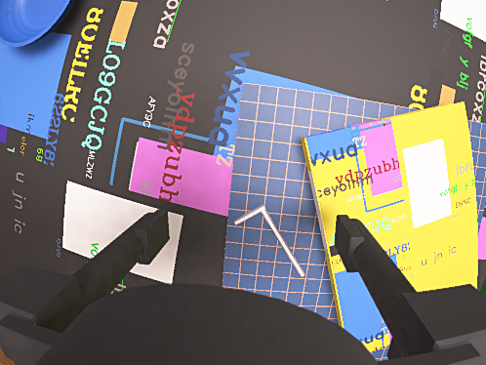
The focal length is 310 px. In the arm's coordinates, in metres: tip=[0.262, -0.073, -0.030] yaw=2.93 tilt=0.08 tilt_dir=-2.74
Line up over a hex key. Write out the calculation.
Hex key: at (275, 231)
Spot straight below the gripper: (250, 205)
Offset right in the picture ≈ 0.017 m
Offset up in the picture ≈ -0.017 m
Picture right, in the arm's axes = (cos(yaw), sin(yaw)) = (cos(2.93), sin(2.93)) = (-0.978, 0.210)
Picture up, in the arm's axes = (-sin(yaw), cos(yaw)) = (-0.210, -0.978)
Move = offset right · picture right + offset up · picture up = 0.017 · (-0.978, 0.210) + (-0.017) · (-0.210, -0.978) = (-0.013, 0.020) m
New position = tip + move = (0.262, -0.073) + (-0.013, 0.020) = (0.249, -0.053) m
Distance to move = √((-0.013)² + 0.020²) = 0.024 m
Lined up before the move (within 0.02 m)? 0.024 ≥ 0.02, so no
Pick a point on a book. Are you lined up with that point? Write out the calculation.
Book: at (397, 204)
Spot straight below the gripper: (250, 205)
Offset right in the picture ≈ 0.097 m
Offset up in the picture ≈ 0.005 m
Picture right, in the arm's axes = (cos(yaw), sin(yaw)) = (cos(2.93), sin(2.93)) = (-0.978, 0.210)
Picture up, in the arm's axes = (-sin(yaw), cos(yaw)) = (-0.210, -0.978)
Move = offset right · picture right + offset up · picture up = 0.097 · (-0.978, 0.210) + 0.005 · (-0.210, -0.978) = (-0.096, 0.015) m
New position = tip + move = (0.262, -0.073) + (-0.096, 0.015) = (0.166, -0.058) m
Distance to move = √((-0.096)² + 0.015²) = 0.097 m
Lined up (within 0.02 m)? 0.097 ≥ 0.02, so no
